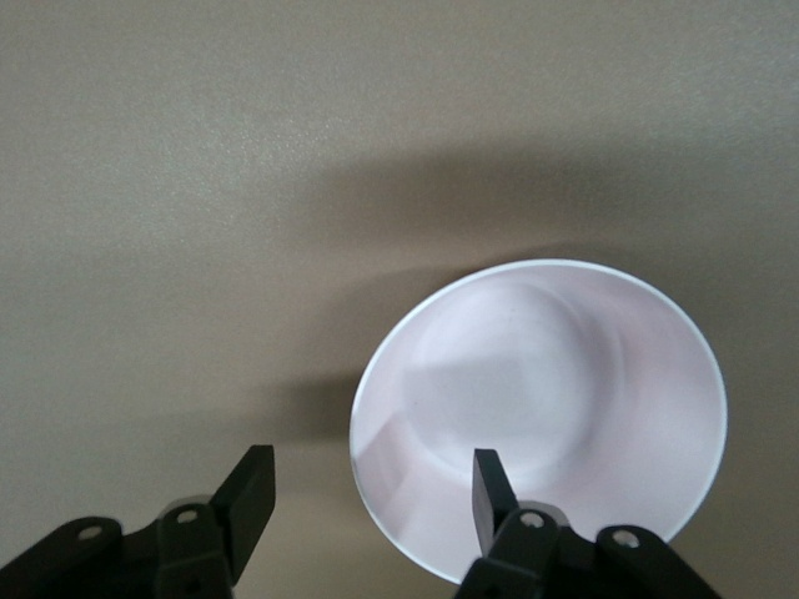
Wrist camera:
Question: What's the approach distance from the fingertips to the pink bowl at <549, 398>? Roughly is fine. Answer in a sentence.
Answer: Looking down the gripper's axis, the fingertips are behind the pink bowl at <549, 398> by 3 centimetres.

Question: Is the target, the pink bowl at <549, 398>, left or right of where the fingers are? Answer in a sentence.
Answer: To reach the pink bowl at <549, 398>, the hand has to go right.

